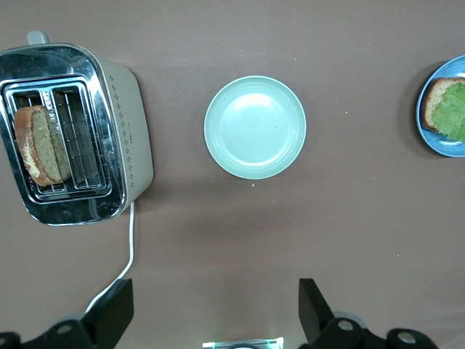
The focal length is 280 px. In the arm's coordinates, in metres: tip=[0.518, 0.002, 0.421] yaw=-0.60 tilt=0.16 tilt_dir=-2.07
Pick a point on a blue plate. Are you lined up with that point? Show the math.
Blue plate: at (256, 123)
Spot straight below the gripper: (225, 157)
Gap right in the picture ~ 0.062 m
Gap up in the picture ~ 0.065 m
Picture right, in the arm's axes = (cos(yaw), sin(yaw)) = (cos(-0.60), sin(-0.60)) = (0.825, -0.565)
Picture up, in the arm's axes = (-sin(yaw), cos(yaw)) = (0.565, 0.825)
Move = gap right * picture right + gap up * picture up = 0.062 * (0.825, -0.565) + 0.065 * (0.565, 0.825) = (0.088, 0.019) m
Goal = tip + move = (0.518, 0.002) + (0.088, 0.019) = (0.606, 0.021) m
Distance to move = sqrt(0.088**2 + 0.019**2) = 0.090 m
Lined up (within 0.02 m)? 0.090 >= 0.02, so no
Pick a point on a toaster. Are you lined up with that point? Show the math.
Toaster: at (89, 94)
Spot straight below the gripper: (225, 157)
Gap right in the picture ~ -0.175 m
Gap up in the picture ~ 0.120 m
Picture right, in the arm's axes = (cos(yaw), sin(yaw)) = (cos(-0.60), sin(-0.60)) = (0.825, -0.565)
Picture up, in the arm's axes = (-sin(yaw), cos(yaw)) = (0.565, 0.825)
Move = gap right * picture right + gap up * picture up = -0.175 * (0.825, -0.565) + 0.120 * (0.565, 0.825) = (-0.077, 0.198) m
Goal = tip + move = (0.518, 0.002) + (-0.077, 0.198) = (0.441, 0.200) m
Distance to move = sqrt((-0.077)**2 + 0.198**2) = 0.212 m
Lined up (within 0.02 m)? 0.212 >= 0.02, so no
